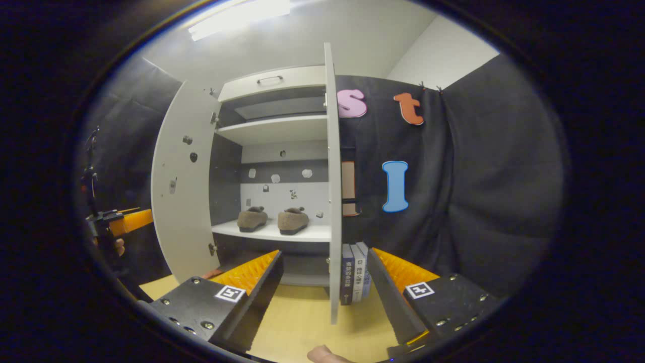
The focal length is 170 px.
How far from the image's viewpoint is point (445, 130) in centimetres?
78.4

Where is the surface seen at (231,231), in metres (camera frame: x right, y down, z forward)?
(-0.335, 0.191, 0.501)

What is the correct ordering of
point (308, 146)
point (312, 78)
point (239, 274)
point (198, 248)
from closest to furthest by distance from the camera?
point (239, 274) < point (198, 248) < point (312, 78) < point (308, 146)

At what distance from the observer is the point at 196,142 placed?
43.0 centimetres

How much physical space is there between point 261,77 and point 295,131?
0.341 metres

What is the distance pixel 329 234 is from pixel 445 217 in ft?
2.652

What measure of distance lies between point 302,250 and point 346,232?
0.262 metres

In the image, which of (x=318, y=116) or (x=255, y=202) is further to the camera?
(x=255, y=202)

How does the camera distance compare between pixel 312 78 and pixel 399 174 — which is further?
pixel 399 174

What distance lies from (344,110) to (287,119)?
0.427m

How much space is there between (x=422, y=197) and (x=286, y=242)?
2.628ft

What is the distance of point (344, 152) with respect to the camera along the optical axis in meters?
0.826

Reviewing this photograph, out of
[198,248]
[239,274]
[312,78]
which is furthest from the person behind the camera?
[312,78]

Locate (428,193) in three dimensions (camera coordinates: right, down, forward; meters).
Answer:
(0.618, 0.052, 0.808)

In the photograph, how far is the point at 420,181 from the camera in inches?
32.53

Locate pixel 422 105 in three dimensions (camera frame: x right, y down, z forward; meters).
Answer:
(0.672, -0.618, 0.818)

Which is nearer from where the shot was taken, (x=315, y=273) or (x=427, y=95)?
(x=315, y=273)

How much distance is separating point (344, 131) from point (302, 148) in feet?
0.837

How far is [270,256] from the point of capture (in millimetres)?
129

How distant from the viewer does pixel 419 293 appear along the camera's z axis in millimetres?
60

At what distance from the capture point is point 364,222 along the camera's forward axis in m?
0.844

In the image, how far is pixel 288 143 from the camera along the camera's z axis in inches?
31.17

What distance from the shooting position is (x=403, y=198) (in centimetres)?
83.2
